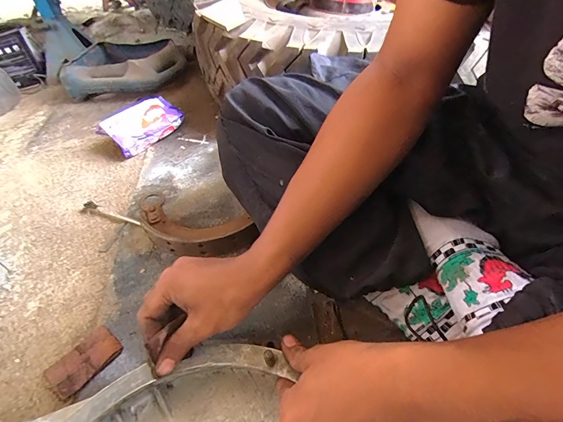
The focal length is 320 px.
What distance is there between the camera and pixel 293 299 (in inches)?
16.80

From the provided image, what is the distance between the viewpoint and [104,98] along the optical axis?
0.873m

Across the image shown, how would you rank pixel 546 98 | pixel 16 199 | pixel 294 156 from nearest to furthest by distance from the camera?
pixel 546 98 → pixel 294 156 → pixel 16 199

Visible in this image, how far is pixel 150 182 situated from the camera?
62.3cm

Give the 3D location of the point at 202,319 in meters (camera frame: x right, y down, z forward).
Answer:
(-0.072, 0.099, 0.294)

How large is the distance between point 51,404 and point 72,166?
1.556 ft

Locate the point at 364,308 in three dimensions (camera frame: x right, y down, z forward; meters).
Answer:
(0.108, 0.127, 0.419)

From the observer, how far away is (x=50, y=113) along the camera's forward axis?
0.849 m

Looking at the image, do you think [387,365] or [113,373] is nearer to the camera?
[387,365]

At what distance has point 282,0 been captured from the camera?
0.834 metres

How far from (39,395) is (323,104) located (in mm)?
476

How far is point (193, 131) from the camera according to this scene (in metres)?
0.731

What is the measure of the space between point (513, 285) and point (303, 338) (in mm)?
230

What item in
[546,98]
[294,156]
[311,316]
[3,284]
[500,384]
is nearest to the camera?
[500,384]

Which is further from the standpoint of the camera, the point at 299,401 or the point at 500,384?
the point at 299,401

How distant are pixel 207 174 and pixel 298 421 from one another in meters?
0.481

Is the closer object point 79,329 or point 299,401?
point 299,401

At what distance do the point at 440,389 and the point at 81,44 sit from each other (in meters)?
1.235

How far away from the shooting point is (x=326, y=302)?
0.424 meters

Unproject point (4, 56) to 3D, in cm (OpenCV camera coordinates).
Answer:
(-77.8, -43.3, 89.9)

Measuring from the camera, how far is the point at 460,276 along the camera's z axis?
32.0 cm

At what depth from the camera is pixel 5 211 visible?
584mm

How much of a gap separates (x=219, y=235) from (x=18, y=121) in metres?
0.737
